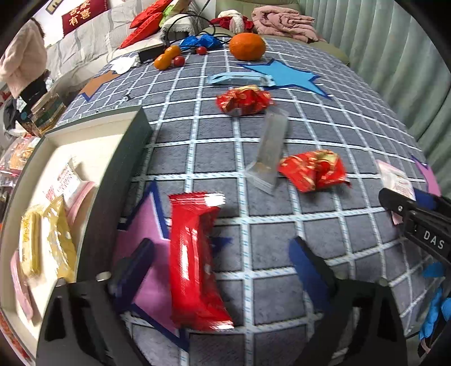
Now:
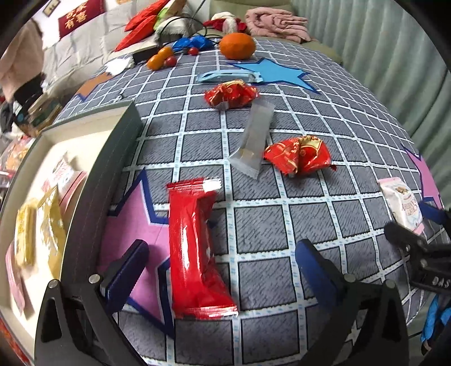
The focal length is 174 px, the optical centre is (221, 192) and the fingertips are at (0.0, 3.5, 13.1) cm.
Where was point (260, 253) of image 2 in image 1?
[274, 270]
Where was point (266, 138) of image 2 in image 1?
[281, 149]
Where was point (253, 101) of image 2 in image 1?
[267, 109]
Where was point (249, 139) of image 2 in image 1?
[265, 151]
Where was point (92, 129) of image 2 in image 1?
[98, 133]
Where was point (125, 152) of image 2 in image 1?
[134, 160]
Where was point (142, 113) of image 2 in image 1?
[150, 118]
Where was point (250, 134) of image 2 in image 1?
[266, 145]
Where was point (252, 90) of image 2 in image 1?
[266, 97]
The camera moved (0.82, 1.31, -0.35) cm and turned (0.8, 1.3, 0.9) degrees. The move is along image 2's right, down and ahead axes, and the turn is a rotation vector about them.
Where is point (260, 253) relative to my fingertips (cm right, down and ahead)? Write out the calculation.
Match in image 1: (274, 270)
Lens distortion: too large to triangulate
Depth by eye ~ 10.7 cm
Right of the camera ~ 2.5 cm
Down from the camera ~ 4.0 cm
From the fingertips = (right, down, depth) - fingertips = (2.5, 4.0, 10.7) - (0.0, 3.5, 13.1) = (2.5, 0.5, -2.4) cm
Between the fingers? maybe
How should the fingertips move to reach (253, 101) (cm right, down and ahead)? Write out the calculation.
Match in image 1: (267, 109)
Lens distortion: too large to triangulate
Depth by eye ~ 16.6 cm
Right of the camera ~ 3.4 cm
Down from the camera ~ -9.7 cm
From the fingertips = (right, down, depth) - fingertips = (3.4, -9.7, 16.6) - (0.0, 3.5, 13.1) = (3.4, -13.2, 3.5) cm
Between the fingers? no
